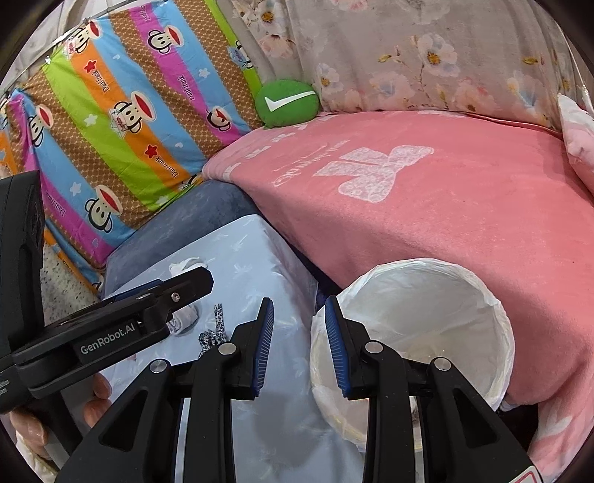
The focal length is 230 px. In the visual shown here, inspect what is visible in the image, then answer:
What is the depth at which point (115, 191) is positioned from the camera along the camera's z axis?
78.2 cm

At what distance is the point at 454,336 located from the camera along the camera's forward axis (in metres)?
0.294

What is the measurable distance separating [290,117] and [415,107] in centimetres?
64.5

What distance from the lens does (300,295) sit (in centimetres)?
39.6

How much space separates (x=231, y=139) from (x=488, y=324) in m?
1.273

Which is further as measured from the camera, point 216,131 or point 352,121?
point 216,131

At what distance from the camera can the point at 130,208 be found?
0.869 meters

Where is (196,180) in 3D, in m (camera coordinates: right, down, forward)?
(-0.530, -0.366, 1.080)

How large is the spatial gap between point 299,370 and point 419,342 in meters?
0.219

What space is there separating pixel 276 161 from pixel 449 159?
0.511 m

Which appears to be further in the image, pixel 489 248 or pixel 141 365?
pixel 141 365

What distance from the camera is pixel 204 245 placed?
1.839 ft

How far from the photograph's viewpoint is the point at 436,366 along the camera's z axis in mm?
66

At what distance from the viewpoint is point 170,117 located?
822 mm

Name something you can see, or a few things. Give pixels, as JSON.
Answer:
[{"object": "bin", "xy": [494, 326]}]

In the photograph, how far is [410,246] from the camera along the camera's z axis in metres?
0.313

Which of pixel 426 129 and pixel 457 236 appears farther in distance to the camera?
pixel 426 129

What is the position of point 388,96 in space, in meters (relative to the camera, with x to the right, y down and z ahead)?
(0.380, -0.649, 0.760)
